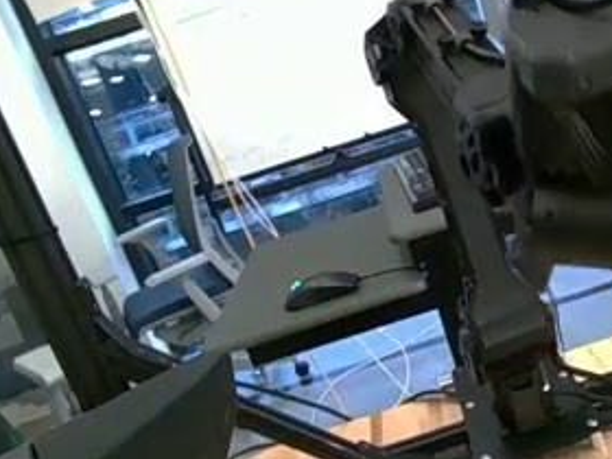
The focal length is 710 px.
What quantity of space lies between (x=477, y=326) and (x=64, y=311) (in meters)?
0.356

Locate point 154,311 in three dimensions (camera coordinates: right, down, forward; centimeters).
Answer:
(-59.4, 33.6, 303.4)

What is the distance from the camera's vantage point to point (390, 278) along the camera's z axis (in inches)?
43.60

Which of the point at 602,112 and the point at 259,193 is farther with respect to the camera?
the point at 259,193

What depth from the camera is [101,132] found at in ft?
12.285

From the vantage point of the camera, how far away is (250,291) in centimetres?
131.5

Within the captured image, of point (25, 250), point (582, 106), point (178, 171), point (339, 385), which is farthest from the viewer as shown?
point (178, 171)

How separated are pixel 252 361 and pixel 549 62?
905mm

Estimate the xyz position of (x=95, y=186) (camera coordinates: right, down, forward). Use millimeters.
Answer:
(-1017, -206, 3806)

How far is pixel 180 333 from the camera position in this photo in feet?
9.960

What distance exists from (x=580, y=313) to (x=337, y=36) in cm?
163.2

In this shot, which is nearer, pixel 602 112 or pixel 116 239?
pixel 602 112

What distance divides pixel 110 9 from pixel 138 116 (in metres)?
0.502

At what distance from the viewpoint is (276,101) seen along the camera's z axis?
10.988 ft

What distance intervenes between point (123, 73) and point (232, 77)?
61.4cm

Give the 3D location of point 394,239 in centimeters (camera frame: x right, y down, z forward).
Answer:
(13.4, 1.5, 104.7)

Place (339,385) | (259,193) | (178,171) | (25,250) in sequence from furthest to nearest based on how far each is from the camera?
(259,193) → (178,171) → (339,385) → (25,250)

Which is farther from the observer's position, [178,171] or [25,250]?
[178,171]

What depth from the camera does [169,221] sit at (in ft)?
11.700

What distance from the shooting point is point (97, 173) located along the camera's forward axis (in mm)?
3792

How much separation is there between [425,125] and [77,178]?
3350 millimetres

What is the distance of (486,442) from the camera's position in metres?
0.665

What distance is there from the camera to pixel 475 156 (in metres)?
0.365
